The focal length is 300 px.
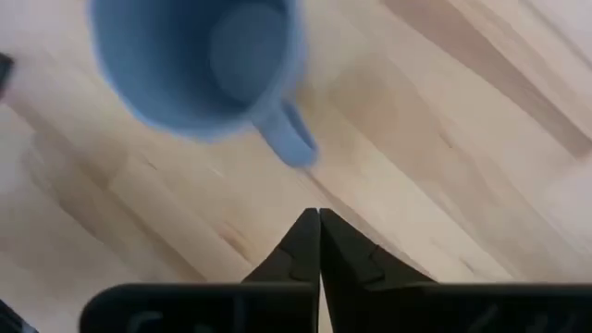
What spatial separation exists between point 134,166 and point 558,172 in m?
0.308

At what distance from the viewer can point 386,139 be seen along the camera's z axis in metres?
0.208

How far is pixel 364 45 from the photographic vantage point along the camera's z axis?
7.75 inches

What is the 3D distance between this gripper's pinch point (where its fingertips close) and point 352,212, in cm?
12.0

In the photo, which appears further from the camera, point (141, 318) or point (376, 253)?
point (376, 253)

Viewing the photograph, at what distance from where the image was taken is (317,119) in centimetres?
21.3

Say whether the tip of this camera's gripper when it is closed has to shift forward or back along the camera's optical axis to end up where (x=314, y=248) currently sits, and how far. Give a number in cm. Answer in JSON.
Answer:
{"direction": "back", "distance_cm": 3.5}

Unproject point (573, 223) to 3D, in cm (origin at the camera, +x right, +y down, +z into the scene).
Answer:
(18.7, 3.6, 20.0)

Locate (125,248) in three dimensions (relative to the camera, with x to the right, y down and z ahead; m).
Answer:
(-0.151, 0.071, 0.268)

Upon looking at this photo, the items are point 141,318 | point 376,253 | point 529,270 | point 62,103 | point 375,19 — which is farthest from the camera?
point 62,103

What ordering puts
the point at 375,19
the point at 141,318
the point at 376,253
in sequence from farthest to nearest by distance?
the point at 375,19
the point at 376,253
the point at 141,318

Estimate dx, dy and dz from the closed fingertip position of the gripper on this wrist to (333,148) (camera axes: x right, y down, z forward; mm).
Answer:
(18, -34, 107)

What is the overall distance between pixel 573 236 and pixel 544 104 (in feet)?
0.306

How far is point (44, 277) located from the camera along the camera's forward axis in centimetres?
29.2

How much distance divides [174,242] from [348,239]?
21.6cm

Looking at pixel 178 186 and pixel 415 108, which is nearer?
pixel 415 108

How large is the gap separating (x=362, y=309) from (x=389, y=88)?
0.169 metres

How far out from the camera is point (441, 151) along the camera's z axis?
0.668ft

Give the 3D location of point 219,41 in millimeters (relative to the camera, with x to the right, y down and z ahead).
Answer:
(-52, -90, 211)

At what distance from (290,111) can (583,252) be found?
0.729 feet

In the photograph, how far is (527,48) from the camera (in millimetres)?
181

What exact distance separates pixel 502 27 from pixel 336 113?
11.2cm

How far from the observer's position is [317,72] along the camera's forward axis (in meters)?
0.206

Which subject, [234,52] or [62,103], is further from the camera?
[62,103]

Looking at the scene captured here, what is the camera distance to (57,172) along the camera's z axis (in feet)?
0.859

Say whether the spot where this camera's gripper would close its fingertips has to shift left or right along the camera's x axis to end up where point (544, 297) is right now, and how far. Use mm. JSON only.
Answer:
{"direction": "right", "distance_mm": 20}

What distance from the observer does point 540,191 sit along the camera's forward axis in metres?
0.199
